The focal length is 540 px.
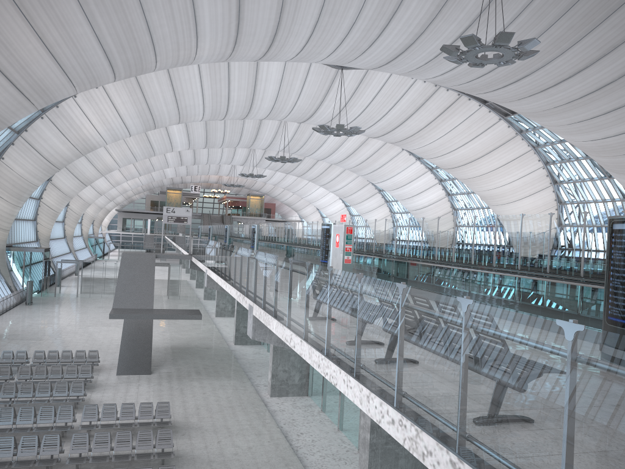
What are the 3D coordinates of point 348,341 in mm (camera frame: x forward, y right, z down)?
(5725, 378, 1133)

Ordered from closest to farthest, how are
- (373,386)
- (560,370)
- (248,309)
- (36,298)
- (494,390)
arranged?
1. (560,370)
2. (494,390)
3. (373,386)
4. (248,309)
5. (36,298)

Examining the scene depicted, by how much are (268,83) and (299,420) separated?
97.0 feet

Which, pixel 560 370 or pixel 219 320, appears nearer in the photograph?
pixel 560 370

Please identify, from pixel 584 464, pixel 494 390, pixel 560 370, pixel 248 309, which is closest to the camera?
pixel 584 464

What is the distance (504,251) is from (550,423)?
1102 cm

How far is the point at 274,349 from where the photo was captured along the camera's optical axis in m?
21.5

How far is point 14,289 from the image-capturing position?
4302 centimetres

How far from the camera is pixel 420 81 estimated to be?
42938mm

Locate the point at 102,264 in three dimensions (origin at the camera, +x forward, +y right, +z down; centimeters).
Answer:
(4729, -1832, 259)

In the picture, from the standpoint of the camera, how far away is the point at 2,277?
41562 millimetres

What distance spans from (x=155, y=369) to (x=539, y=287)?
19.1 meters

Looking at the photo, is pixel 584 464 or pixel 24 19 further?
pixel 24 19

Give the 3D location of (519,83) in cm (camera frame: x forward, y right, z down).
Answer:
(3264, 1246, -907)

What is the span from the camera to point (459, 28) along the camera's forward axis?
2794 centimetres

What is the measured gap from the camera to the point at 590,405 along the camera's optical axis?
2572 millimetres

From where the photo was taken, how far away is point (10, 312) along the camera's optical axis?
37.1 meters

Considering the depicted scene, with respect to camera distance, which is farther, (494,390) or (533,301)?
(533,301)

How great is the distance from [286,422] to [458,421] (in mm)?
16114

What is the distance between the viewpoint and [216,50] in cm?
2823

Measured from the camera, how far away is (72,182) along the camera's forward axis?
58.2 meters

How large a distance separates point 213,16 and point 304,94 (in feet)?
63.8

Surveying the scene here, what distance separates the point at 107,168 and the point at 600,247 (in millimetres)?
57697
